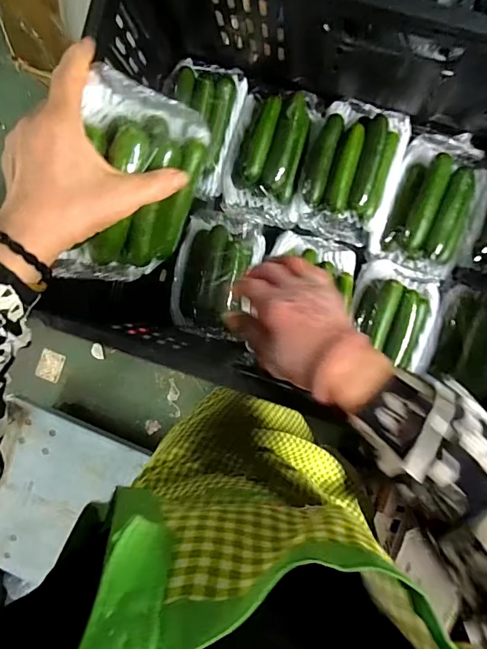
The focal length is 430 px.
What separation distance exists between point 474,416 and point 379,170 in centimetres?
35.0

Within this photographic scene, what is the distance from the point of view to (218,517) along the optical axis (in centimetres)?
21.9

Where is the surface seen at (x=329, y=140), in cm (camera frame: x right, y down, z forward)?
(11.2, -24.0, 55.9)

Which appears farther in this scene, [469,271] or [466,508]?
[469,271]

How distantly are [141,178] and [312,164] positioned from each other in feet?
1.022

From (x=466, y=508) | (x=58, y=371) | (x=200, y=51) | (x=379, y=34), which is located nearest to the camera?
(x=466, y=508)

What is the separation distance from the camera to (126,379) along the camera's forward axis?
1.295 metres

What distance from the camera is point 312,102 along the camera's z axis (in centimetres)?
58.8

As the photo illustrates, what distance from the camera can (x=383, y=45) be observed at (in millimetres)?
445

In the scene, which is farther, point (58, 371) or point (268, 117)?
point (58, 371)

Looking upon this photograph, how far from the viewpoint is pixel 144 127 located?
0.347 m

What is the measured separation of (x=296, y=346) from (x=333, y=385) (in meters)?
0.042

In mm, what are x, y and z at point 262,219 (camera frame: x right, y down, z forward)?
(28, -149, 611)

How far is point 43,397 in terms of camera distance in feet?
4.240

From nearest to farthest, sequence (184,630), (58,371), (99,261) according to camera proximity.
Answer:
(184,630) → (99,261) → (58,371)

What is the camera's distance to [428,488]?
296 mm

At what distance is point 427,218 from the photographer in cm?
53.1

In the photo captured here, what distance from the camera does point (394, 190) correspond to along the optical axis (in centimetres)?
56.1

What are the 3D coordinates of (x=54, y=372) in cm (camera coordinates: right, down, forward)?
(-57.4, 14.6, 130.3)

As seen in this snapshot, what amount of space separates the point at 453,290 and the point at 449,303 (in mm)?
21

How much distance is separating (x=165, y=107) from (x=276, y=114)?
0.777 feet

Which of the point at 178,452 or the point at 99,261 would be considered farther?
the point at 178,452

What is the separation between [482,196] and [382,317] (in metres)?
0.203
